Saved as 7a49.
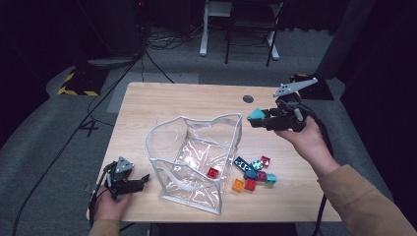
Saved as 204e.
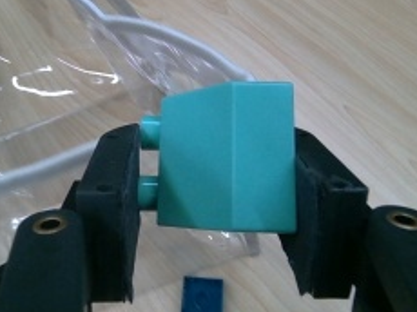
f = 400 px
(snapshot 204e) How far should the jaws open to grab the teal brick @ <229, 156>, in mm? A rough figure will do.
~32 mm.

